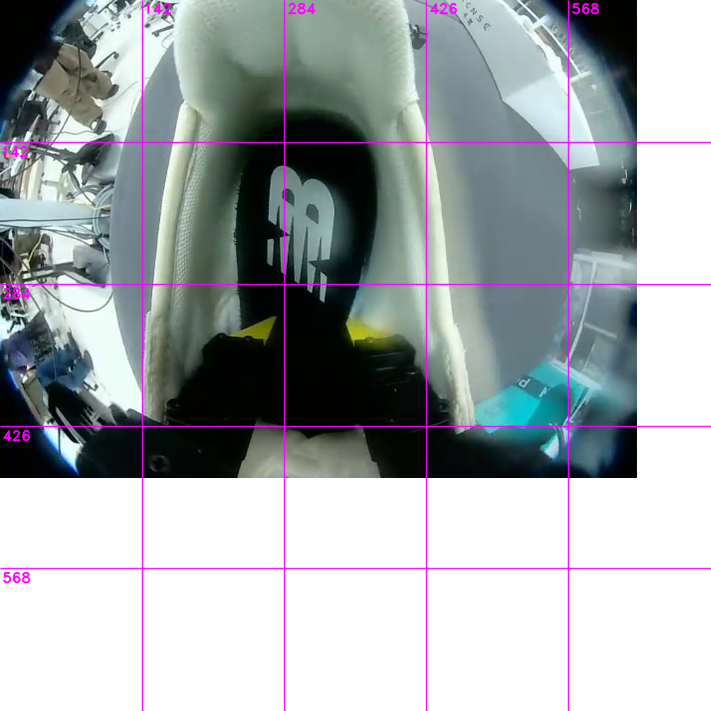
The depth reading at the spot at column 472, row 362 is 14.0 cm.
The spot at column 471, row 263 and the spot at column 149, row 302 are 26.2 cm apart.
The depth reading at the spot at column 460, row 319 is 13.6 cm.
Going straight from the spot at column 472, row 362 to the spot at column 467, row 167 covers 18.9 cm.
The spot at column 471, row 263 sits 13.3 cm from the camera.
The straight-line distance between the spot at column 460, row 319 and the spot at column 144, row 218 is 26.7 cm.
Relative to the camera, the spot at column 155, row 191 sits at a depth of 12.3 cm.
